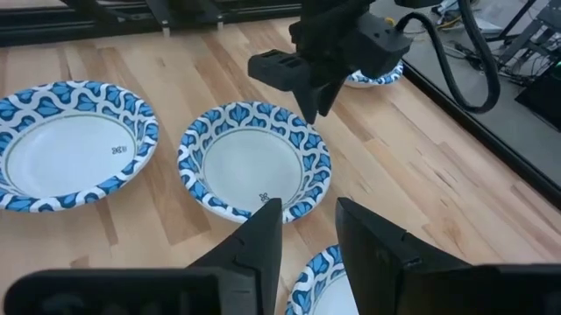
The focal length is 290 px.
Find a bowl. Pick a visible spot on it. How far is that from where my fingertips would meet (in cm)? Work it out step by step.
Where the fingertips would meet: pixel (308, 207), depth ≈ 10.9 cm
Bowl: pixel (254, 158), depth ≈ 38.6 cm
Ahead = object depth - fingertip depth = 38.6 - 10.9 = 27.7 cm
Right of the fingertips ≈ -4.6 cm
Down from the fingertips ≈ -1.8 cm
Straight-line distance = √(ahead² + right² + down²) = √(27.7² + (-4.6)² + (-1.8)²) = 28.1 cm
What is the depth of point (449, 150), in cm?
47.8
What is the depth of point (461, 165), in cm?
46.0
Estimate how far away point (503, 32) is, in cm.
285.5
